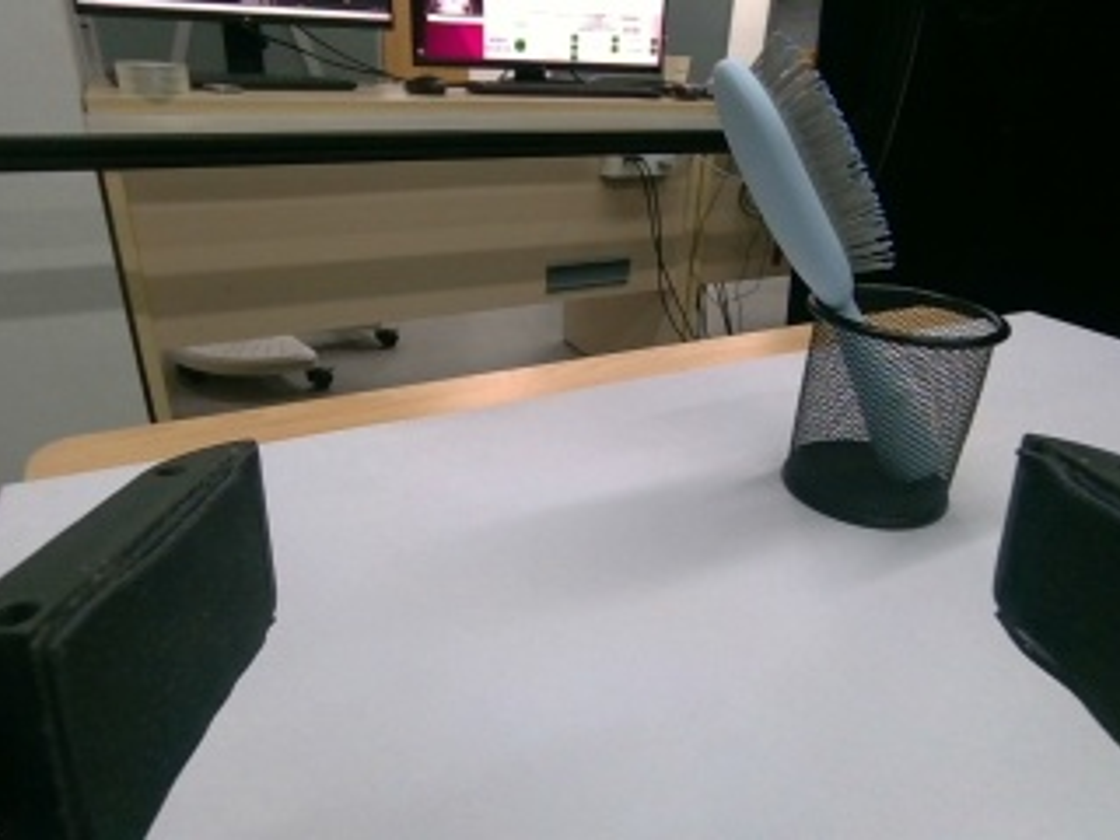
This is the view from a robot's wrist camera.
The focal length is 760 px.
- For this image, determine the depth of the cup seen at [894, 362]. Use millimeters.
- About 331 millimeters
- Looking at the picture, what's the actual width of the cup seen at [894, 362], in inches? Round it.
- About 3 inches
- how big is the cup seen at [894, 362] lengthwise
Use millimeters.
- About 123 millimeters
